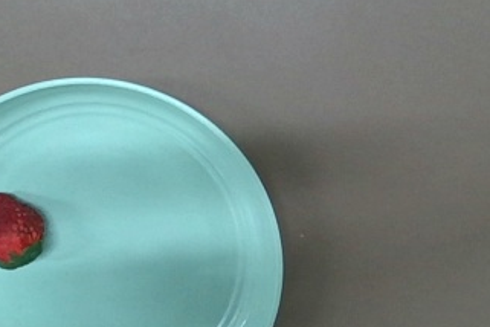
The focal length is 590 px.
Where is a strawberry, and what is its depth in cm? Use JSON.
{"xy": [12, 228], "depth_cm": 29.5}
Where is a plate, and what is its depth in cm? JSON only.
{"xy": [138, 320], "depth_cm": 32.7}
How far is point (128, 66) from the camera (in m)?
0.314
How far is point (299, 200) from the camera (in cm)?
32.1
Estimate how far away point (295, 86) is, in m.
0.313
